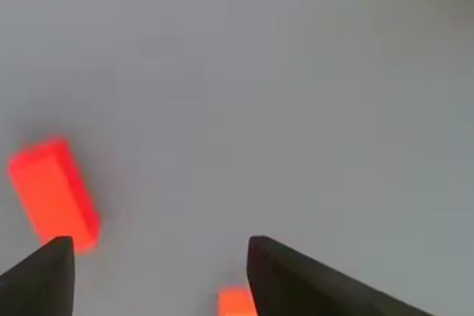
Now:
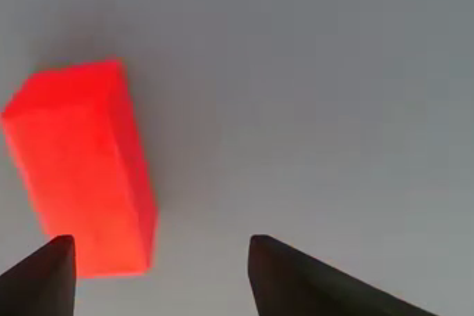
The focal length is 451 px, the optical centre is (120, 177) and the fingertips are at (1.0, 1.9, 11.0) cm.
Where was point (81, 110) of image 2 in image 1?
[48, 162]
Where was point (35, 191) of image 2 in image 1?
[28, 212]
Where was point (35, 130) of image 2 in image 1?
[27, 175]
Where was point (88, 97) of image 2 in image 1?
[50, 156]
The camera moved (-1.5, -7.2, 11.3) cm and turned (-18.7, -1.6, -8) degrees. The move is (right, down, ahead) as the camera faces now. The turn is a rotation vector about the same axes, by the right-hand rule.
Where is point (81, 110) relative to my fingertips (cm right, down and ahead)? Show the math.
Same point in image 1: (48, 162)
Lens distortion: small
Without the rotation = (48, 162) rotated by (18.7, 1.6, 8) degrees = (70, -2)
Parallax in y = -2 - 110 = -112 px
Pixels from centre = -2 - 177 = -179 px
Depth = (focal length · move down - pixels from centre · move ahead) / parallax = (451 · (-7.2) - (-179) · 11.3) / (-112) = (-3247.2 - (-2022.7)) / (-112) = -1224.5 / (-112) = 10.9 cm
Right of the camera = (x - centre x) · depth / focal length = (81 - 120) · 10.9 / 451 = -0.9 cm
Down from the camera = (y - centre y) · depth / focal length = (110 - 177) · 10.9 / 451 = -1.6 cm
From the fingertips = (right, down, depth) - fingertips = (-0.9, -1.6, 10.9) - (1.0, 1.9, 11.0) = (-1.9, -3.5, -0.1) cm
Would closing now pinch that exact spot? no
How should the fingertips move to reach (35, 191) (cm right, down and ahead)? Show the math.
Same point in image 1: (28, 212)
Lens distortion: small
Without the rotation = (28, 212) rotated by (18.7, 1.6, 8) degrees = (45, 50)
Parallax in y = 50 - 191 = -141 px
Pixels from centre = 50 - 177 = -127 px
Depth = (focal length · move down - pixels from centre · move ahead) / parallax = (451 · (-7.2) - (-127) · 11.3) / (-141) = (-3247.2 - (-1435.1)) / (-141) = -1812.1 / (-141) = 12.9 cm
Right of the camera = (x - centre x) · depth / focal length = (35 - 120) · 12.9 / 451 = -2.4 cm
Down from the camera = (y - centre y) · depth / focal length = (191 - 177) · 12.9 / 451 = 0.4 cm
From the fingertips = (right, down, depth) - fingertips = (-2.4, 0.4, 12.9) - (1.0, 1.9, 11.0) = (-3.4, -1.5, 1.9) cm
Would closing now pinch that exact spot? no
